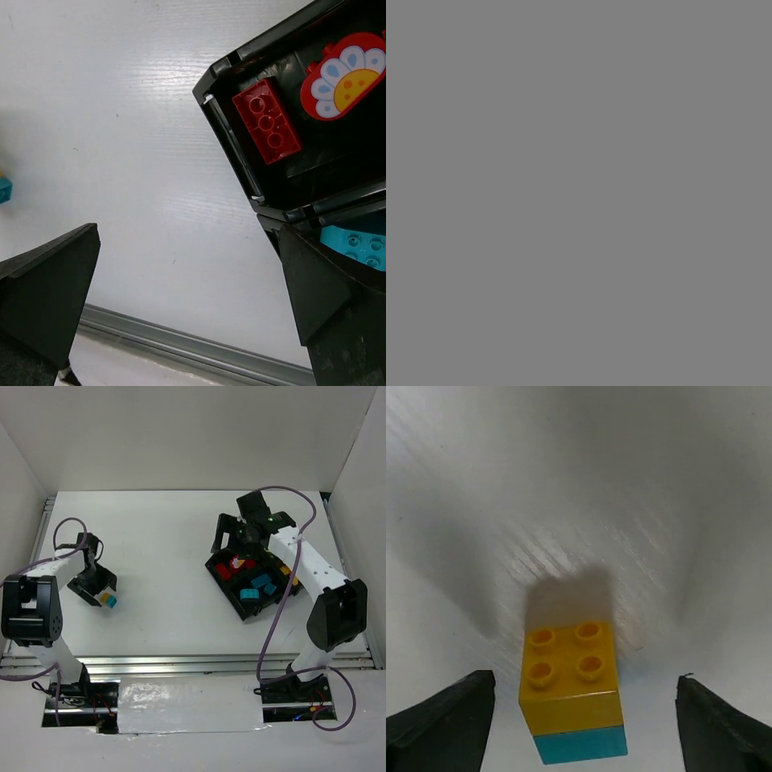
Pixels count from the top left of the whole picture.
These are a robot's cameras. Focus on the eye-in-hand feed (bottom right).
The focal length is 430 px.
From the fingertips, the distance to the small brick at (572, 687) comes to 1.4 centimetres.
